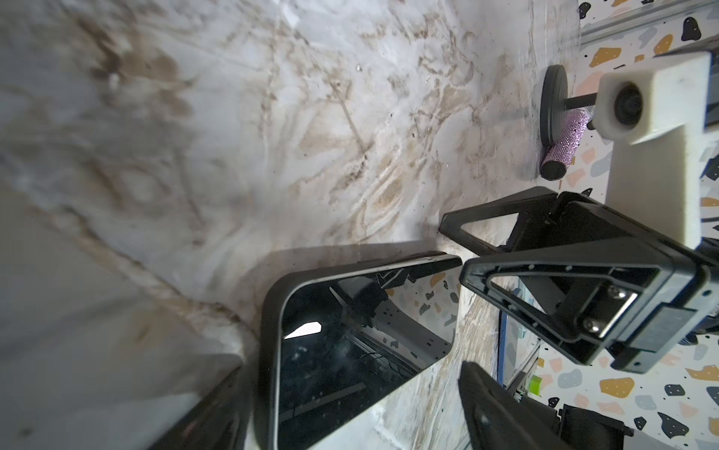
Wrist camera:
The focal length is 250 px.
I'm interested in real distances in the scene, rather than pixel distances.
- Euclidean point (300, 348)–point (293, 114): 9 centimetres.
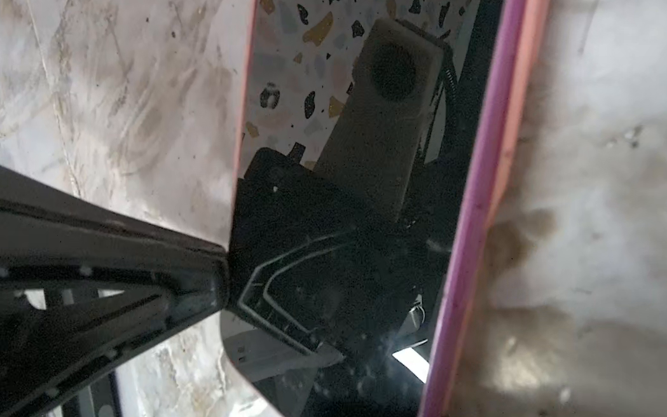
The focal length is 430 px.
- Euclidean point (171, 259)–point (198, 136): 6 centimetres.
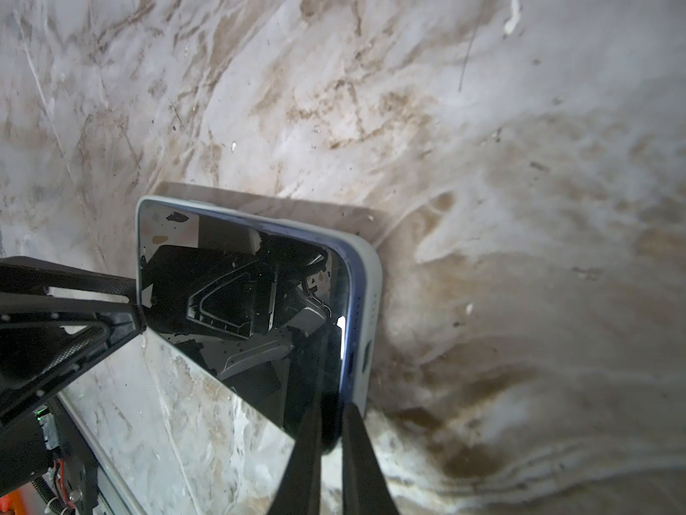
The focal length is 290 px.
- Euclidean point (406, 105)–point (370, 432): 11 centimetres.
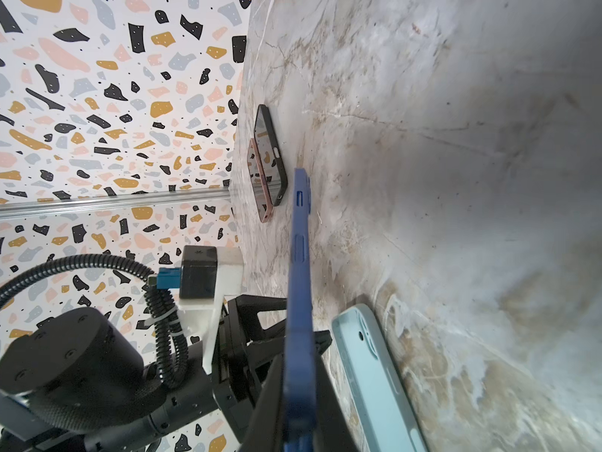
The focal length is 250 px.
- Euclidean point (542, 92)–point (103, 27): 64 centimetres.
